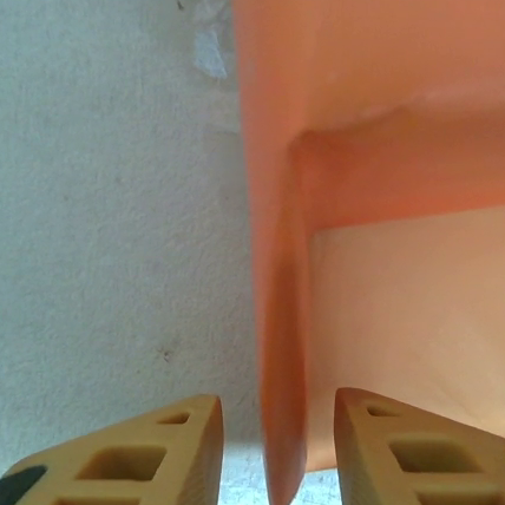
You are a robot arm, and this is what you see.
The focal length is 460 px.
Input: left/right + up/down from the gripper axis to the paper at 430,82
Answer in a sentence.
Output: Lining the jaws up with the paper at 430,82 requires a translation of 3.6 cm right and 5.9 cm up.
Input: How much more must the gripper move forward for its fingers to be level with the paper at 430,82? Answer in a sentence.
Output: Only counting the approach direction, the paper at 430,82 is forward of the fingertip plane by 4.4 cm.
